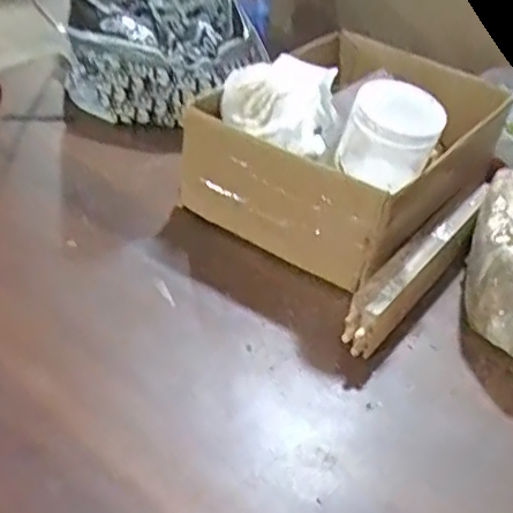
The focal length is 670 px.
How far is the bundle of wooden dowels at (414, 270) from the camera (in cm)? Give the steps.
Opposite edges: (487, 184), (345, 345)
Physical size: about 21.8 cm
Size in the image = sqrt((487 - 345)^2 + (345 - 184)^2) = 215 px
Depth = focal length * physical size / size in the image = 670 * 21.8 / 215 = 67.9 cm
